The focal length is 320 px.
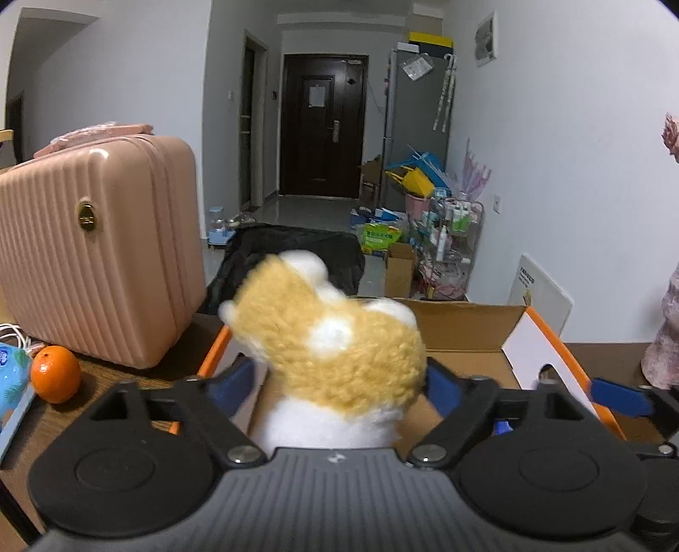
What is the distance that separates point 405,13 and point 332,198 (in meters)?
2.89

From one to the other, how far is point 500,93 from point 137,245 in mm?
1849

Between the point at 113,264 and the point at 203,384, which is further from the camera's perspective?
the point at 113,264

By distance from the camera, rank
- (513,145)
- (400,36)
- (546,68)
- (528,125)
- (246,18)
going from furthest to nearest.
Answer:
(400,36) → (246,18) → (513,145) → (528,125) → (546,68)

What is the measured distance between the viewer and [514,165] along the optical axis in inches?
50.96

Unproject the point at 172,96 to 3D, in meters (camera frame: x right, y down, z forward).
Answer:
(-1.324, -1.500, 1.964)

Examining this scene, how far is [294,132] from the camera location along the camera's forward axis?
4.11 m

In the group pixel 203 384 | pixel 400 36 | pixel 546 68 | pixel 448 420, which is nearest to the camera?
pixel 448 420

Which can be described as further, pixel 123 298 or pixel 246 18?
pixel 246 18

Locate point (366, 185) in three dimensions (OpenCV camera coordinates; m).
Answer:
(0.382, -1.344, 4.195)

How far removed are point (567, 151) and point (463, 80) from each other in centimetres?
156.0

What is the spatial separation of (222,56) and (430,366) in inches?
116.97

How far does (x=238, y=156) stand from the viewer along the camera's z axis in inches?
117.60

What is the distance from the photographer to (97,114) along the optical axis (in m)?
1.99

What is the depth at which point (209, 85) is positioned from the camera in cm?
204.3

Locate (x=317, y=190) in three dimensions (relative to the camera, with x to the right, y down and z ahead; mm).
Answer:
(-303, -1365, 4495)

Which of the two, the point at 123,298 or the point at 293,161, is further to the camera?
the point at 293,161

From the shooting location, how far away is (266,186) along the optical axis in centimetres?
397.8

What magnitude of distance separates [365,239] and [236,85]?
6.457 feet

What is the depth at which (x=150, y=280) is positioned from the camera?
0.25 metres

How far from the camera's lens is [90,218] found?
0.20 m

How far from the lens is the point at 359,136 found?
4090mm

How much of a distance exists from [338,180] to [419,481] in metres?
4.62
